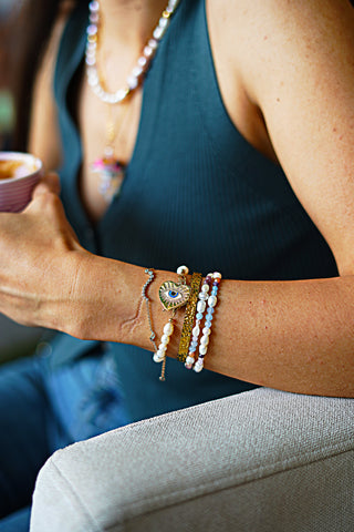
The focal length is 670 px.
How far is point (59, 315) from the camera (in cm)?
42.5
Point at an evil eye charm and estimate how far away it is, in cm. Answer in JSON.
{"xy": [173, 295], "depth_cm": 40.4}
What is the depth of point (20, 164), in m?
0.51
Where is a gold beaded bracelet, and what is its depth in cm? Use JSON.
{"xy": [189, 317], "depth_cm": 40.5}
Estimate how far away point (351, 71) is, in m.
0.40
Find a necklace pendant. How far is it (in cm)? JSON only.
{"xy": [108, 176], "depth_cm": 57.3}
